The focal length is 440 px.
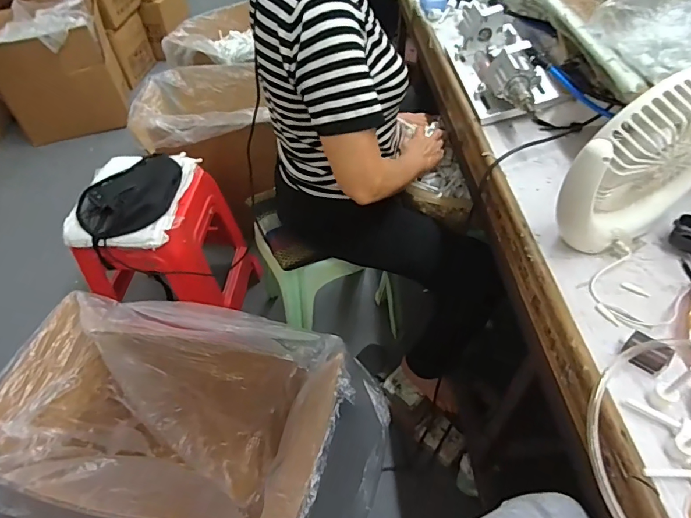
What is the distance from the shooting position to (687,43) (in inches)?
22.10

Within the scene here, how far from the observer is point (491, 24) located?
2.781 ft

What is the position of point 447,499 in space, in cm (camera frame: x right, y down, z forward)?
(23.7, 55.8, 103.1)

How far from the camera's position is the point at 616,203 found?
0.524 m

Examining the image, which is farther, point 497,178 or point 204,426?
point 204,426

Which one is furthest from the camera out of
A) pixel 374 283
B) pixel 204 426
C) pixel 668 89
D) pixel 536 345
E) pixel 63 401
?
pixel 374 283

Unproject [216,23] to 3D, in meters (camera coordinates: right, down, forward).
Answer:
(-0.542, -0.986, 1.851)

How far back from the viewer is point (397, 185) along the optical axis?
27.83 inches

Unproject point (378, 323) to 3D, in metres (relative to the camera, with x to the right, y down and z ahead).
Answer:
(0.098, 0.196, 1.340)

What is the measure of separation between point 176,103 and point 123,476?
3.986 feet

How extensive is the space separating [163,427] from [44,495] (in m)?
0.268

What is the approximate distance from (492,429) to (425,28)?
87.9 cm

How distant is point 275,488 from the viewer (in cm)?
69.5

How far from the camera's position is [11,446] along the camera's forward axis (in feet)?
2.382

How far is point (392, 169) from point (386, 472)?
29.81 inches

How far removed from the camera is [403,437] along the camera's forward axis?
1.103m

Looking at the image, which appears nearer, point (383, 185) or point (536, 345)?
point (536, 345)

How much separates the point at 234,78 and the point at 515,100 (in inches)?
42.84

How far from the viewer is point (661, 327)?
0.495 metres

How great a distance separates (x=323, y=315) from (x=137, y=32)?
2028mm

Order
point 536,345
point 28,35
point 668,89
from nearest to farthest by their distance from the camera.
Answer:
point 668,89 < point 536,345 < point 28,35

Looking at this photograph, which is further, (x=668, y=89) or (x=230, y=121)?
(x=230, y=121)

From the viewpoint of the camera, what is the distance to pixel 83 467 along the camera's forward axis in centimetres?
70.2
